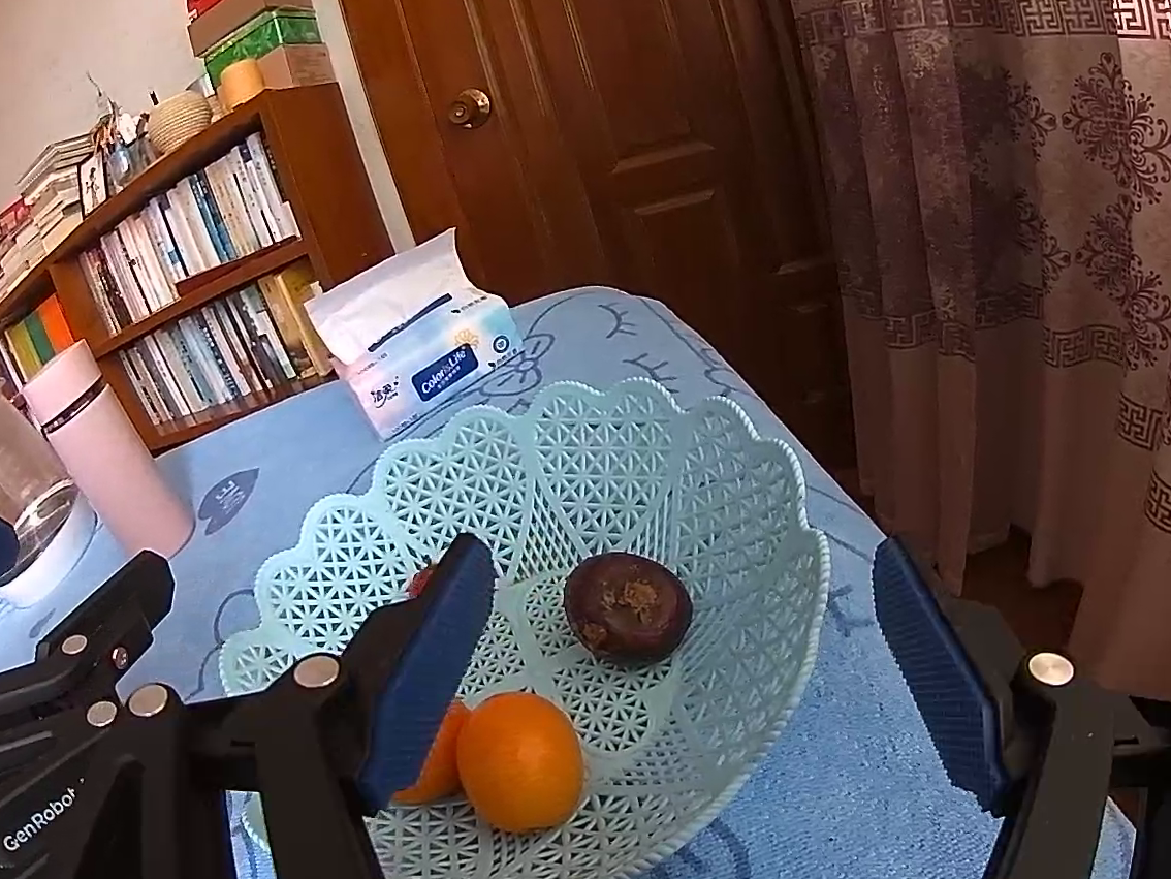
Q: How wide should I open the fingers to get around the dark fruit at (624,604)? [m] Round it. Digits only.
A: 0.04
Q: Estimate the true distance between the dark fruit at (624,604) and the lattice basket at (619,469). [m] Round it. Digits only.
A: 0.07
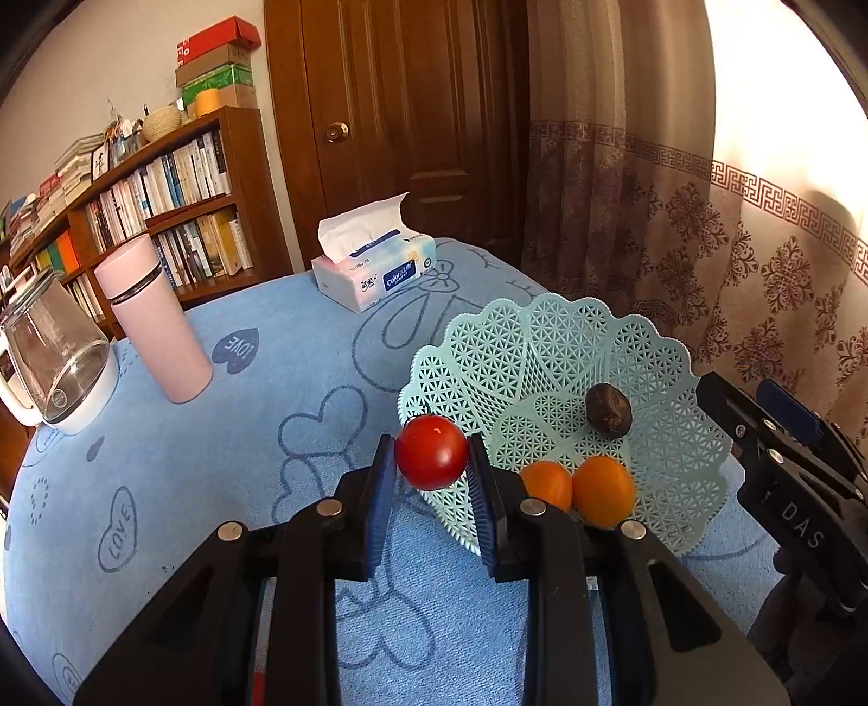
Q: Estimate the true distance between the red tomato at (432,452) and the tissue box at (399,256). [m] Round it. Digits only.
A: 0.30
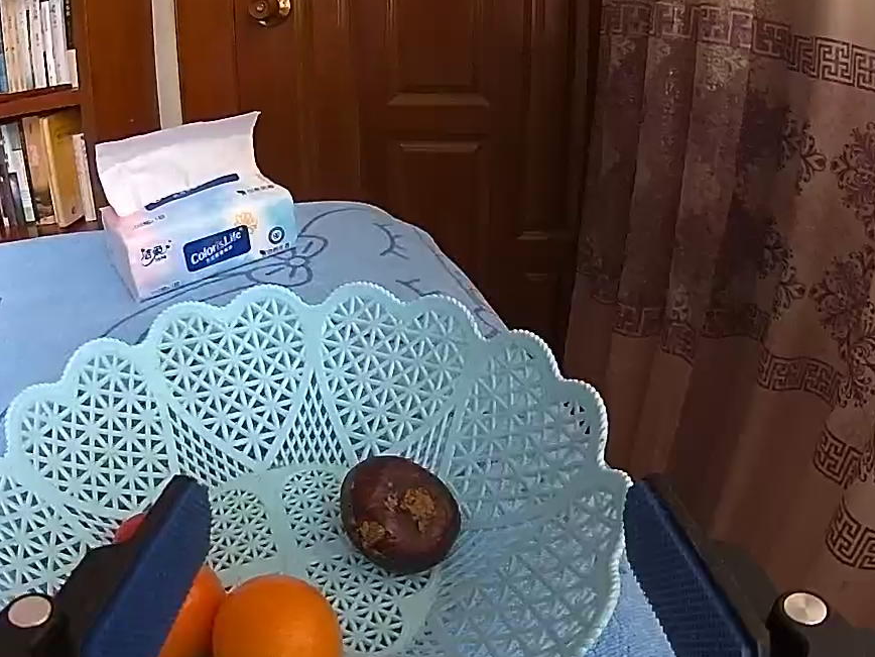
Q: Estimate the true distance between the lattice basket at (264,394) and the larger orange at (275,640). [m] Round it. Digits only.
A: 0.14
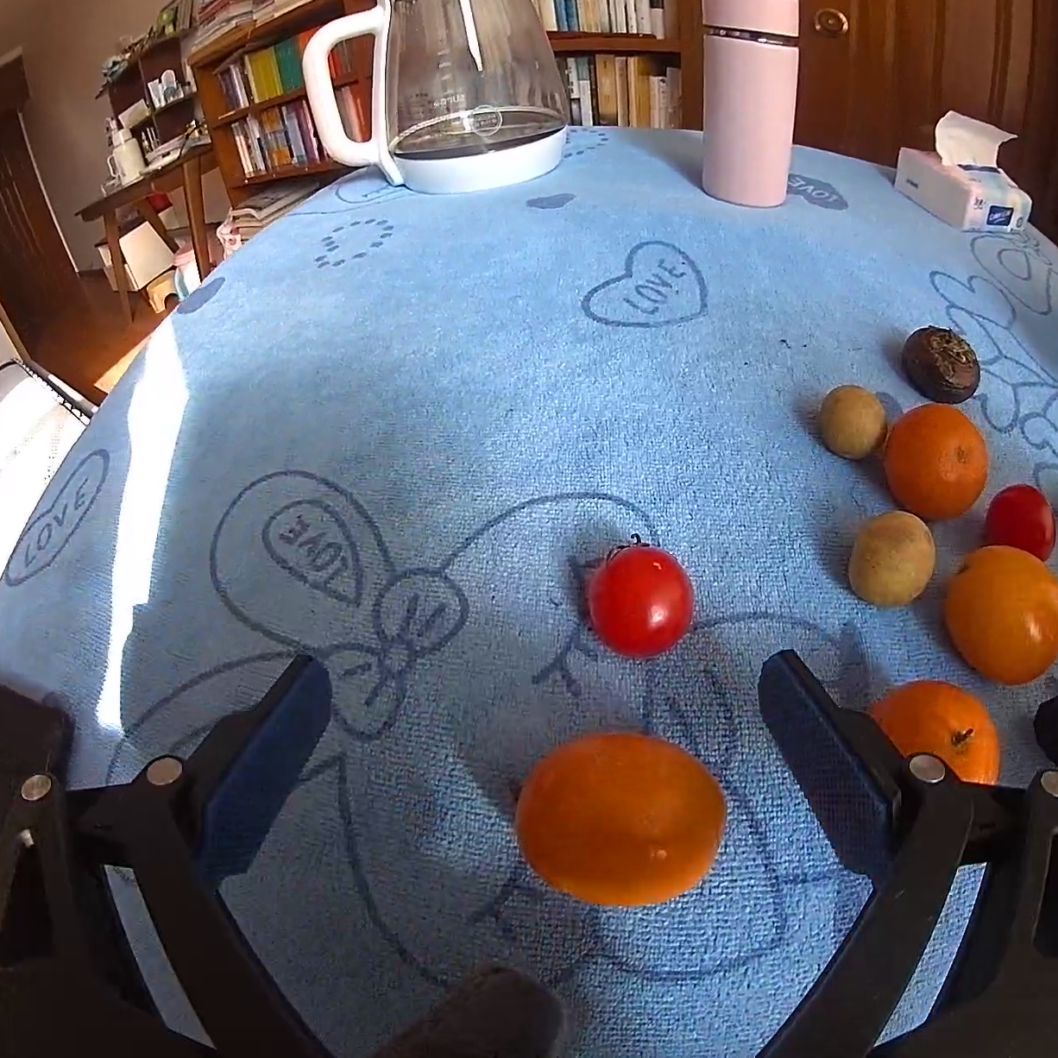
Q: Estimate the true distance between the small red fruit at (641,588) and the tissue box at (919,179). [m] Round it. Digits only.
A: 0.49
